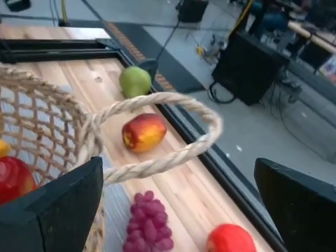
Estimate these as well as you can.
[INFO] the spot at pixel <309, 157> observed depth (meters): 2.176
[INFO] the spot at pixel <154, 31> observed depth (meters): 3.119
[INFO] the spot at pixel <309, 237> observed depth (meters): 0.074
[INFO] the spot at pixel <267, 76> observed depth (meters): 2.234
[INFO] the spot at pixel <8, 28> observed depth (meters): 0.600
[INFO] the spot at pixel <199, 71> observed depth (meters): 2.705
